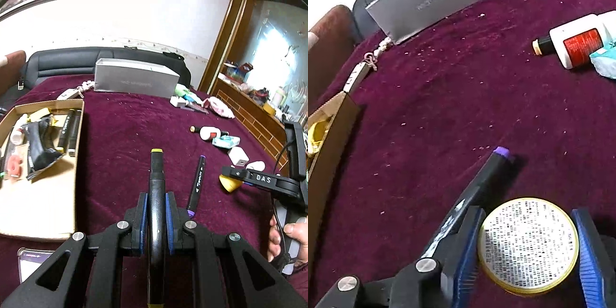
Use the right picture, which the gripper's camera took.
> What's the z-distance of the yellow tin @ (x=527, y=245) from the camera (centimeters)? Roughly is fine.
10 cm.
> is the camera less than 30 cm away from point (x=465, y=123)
Yes.
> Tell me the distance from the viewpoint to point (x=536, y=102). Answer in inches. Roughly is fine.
8 in.
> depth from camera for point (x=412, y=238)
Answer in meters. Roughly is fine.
0.19 m.
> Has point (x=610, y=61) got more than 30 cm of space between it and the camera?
No.
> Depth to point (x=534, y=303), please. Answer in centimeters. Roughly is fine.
12 cm.
